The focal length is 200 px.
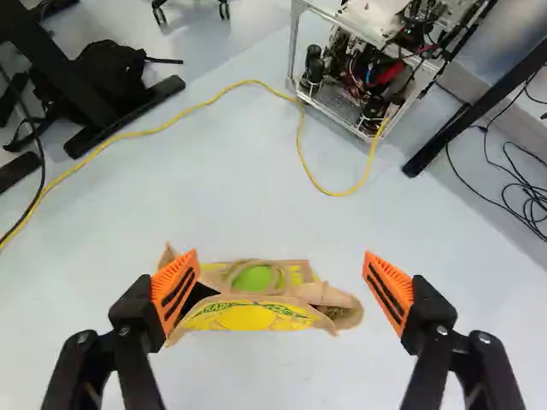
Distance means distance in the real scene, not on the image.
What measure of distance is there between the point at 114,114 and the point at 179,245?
2.098ft

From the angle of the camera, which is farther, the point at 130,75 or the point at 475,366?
the point at 130,75

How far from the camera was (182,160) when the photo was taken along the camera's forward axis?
0.877 metres

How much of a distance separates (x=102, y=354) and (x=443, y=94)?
155.3cm

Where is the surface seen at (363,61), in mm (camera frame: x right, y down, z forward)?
(307, -574, 761)

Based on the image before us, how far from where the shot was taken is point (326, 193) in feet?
2.827

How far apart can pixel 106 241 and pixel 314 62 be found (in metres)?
1.073

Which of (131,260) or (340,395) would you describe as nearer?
(340,395)

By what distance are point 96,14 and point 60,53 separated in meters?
1.071

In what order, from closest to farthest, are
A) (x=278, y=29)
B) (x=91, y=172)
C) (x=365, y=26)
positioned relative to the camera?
1. (x=365, y=26)
2. (x=91, y=172)
3. (x=278, y=29)

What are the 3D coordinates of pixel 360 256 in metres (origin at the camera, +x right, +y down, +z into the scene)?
(0.300, 0.164, 0.787)

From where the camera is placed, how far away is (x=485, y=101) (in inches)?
27.50

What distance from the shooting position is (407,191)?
884 millimetres

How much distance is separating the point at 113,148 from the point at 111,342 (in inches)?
42.24

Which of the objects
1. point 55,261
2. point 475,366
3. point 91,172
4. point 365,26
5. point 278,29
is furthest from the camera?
point 278,29

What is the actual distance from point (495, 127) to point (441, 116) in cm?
30.1

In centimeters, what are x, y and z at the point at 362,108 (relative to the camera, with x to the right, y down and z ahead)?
(33.5, -44.1, 84.6)

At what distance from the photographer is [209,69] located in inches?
41.68

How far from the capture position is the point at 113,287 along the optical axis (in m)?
0.706

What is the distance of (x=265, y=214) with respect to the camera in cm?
81.9

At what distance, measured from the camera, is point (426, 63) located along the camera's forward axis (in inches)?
22.27

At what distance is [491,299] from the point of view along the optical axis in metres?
0.757

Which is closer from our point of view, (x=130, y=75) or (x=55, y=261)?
(x=55, y=261)
